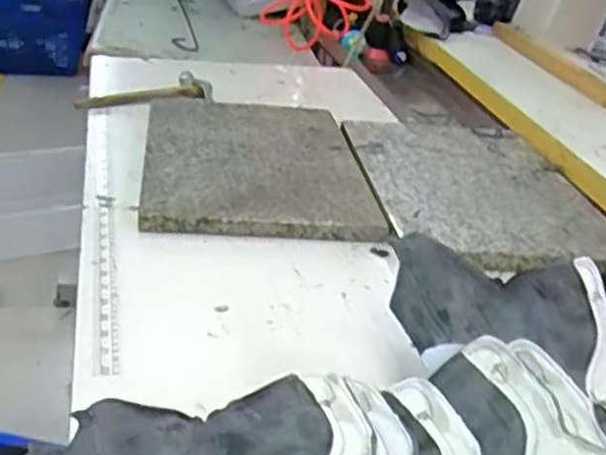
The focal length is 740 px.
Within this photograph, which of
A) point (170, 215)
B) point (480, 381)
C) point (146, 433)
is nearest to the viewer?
point (146, 433)

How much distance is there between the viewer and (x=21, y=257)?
187.5 cm

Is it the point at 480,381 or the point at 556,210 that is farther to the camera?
the point at 556,210

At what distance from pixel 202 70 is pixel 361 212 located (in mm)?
558

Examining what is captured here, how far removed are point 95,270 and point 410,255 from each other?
0.331 meters

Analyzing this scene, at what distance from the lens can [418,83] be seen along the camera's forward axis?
1.546 meters

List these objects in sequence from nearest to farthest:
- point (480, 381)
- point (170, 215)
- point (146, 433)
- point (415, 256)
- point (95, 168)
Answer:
point (146, 433), point (480, 381), point (415, 256), point (170, 215), point (95, 168)

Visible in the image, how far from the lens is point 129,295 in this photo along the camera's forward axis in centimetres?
73.1

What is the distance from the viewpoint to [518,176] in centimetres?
104.7

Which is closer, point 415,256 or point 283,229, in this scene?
point 415,256

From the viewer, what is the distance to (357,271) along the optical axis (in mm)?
826

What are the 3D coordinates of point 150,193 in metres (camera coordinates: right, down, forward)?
(-0.183, -0.041, 0.877)

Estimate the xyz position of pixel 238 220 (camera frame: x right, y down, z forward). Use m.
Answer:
(-0.075, -0.008, 0.854)

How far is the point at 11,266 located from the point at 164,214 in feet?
3.854

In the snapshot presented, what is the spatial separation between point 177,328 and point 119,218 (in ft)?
0.736

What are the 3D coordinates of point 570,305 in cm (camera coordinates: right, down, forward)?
(21.9, 6.3, 62.7)

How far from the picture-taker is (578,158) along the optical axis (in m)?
1.083

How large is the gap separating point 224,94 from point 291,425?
847mm

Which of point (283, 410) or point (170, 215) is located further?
point (170, 215)

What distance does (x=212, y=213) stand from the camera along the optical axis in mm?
848

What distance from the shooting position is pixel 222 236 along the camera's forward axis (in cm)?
84.6

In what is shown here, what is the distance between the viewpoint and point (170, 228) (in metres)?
0.838

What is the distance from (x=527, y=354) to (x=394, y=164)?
19.38 inches
